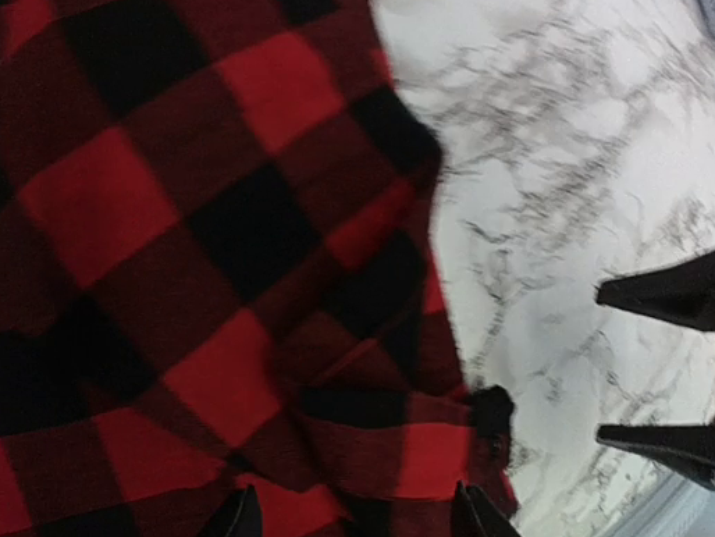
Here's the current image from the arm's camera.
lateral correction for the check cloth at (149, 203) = left
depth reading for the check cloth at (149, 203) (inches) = 5.4
